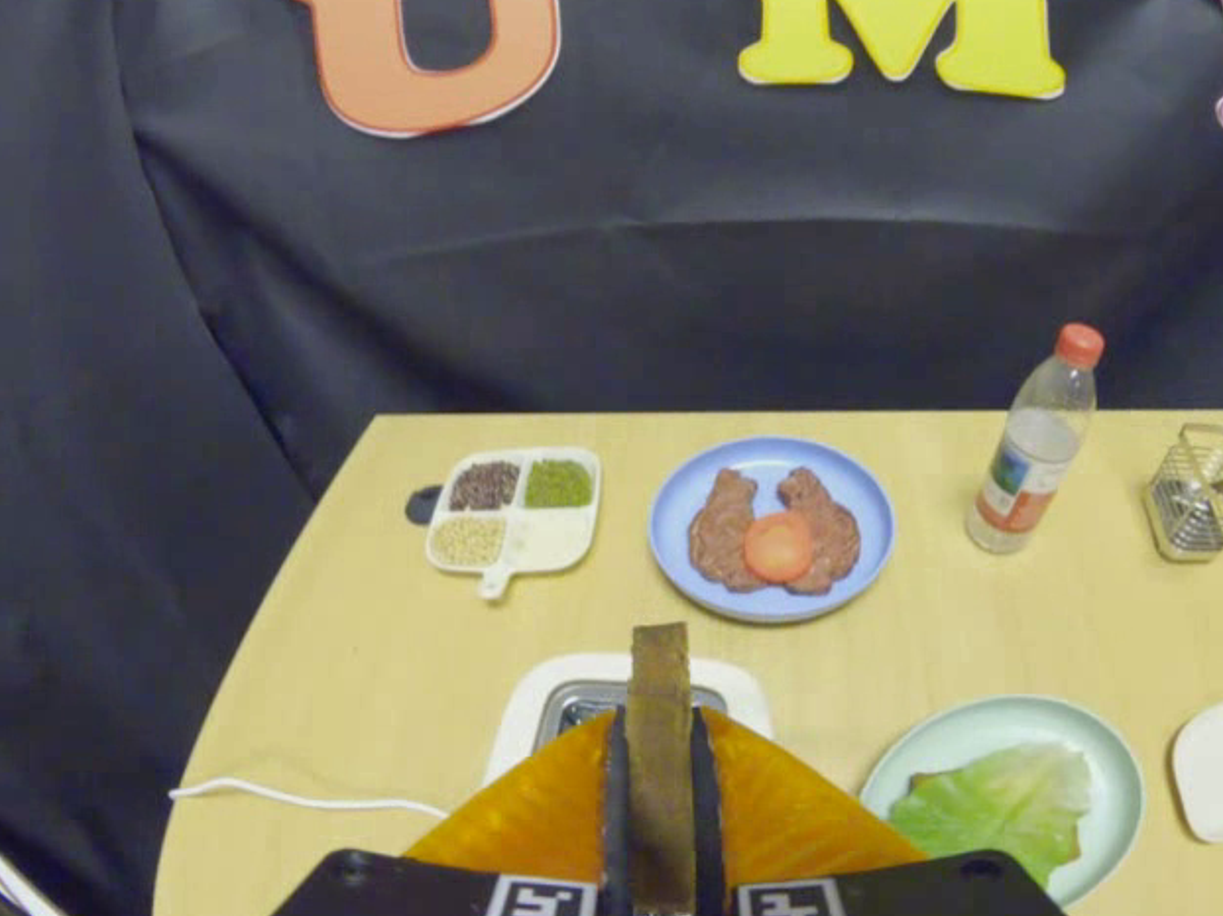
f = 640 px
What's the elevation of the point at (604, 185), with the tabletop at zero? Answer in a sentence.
Its height is 25.7 centimeters.
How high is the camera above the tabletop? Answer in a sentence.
It's 42.8 centimeters up.
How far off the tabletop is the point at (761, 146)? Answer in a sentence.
Its height is 29.8 centimeters.
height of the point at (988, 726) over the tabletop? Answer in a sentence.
Its height is 1.5 centimeters.
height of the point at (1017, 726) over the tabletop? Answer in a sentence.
It's 1.5 centimeters up.
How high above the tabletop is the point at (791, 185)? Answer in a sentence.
Its height is 24.8 centimeters.
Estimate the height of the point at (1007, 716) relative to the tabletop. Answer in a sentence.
Its height is 2.0 centimeters.
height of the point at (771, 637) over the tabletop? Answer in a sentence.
It's 0.0 centimeters up.
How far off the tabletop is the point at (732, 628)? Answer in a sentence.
Its height is 0.0 centimeters.
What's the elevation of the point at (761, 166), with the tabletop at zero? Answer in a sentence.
It's 27.3 centimeters up.
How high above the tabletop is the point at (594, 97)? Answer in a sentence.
It's 37.1 centimeters up.
